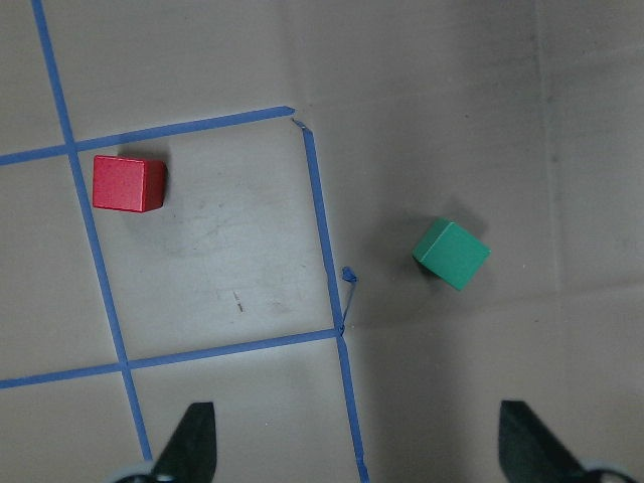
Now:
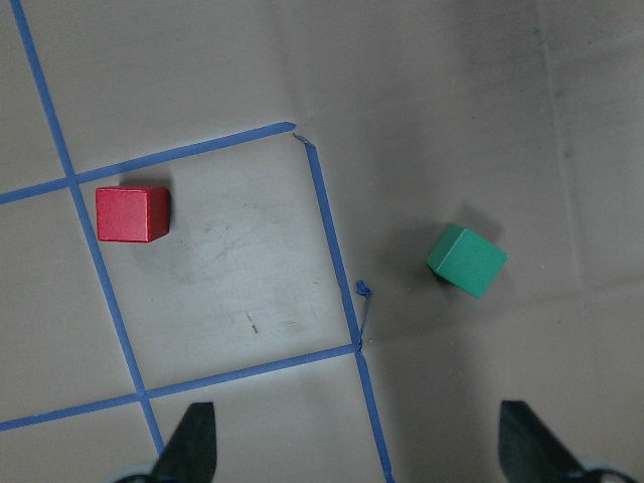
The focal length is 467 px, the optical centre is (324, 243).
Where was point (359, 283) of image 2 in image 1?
[346, 269]
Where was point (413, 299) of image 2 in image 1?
[396, 288]
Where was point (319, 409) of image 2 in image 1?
[298, 390]
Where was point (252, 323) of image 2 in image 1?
[237, 301]
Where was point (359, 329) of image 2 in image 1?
[342, 314]
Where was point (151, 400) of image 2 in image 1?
[132, 371]
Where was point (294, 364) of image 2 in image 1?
[276, 345]
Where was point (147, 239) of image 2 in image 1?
[141, 210]
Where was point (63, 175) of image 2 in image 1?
[63, 142]
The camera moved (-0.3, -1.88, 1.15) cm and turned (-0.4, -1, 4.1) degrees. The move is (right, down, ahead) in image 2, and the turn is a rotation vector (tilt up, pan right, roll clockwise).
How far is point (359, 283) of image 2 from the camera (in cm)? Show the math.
In image 1: (346, 269)
Lens distortion: small
Corrected for the turn = (346, 269) rotated by (0.4, 1, -4.1) degrees = (356, 264)
Disparity in y = 264 - 283 = -19 px
Pixels from centre = 264 - 243 = 21 px
Depth = (focal length * move down - pixels from centre * move ahead) / disparity = (467 * (-1.88) - 21 * 1.15) / (-19) = (-877.96 - 24.15) / (-19) = -902.11 / (-19) = 47.5 cm
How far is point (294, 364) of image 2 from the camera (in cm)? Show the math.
In image 1: (276, 345)
Lens distortion: small
Corrected for the turn = (276, 345) rotated by (0.4, 1, -4.1) degrees = (292, 344)
Disparity in y = 344 - 364 = -20 px
Pixels from centre = 344 - 243 = 101 px
Depth = (focal length * move down - pixels from centre * move ahead) / disparity = (467 * (-1.88) - 101 * 1.15) / (-20) = (-877.96 - 116.15) / (-20) = -994.11 / (-20) = 49.7 cm
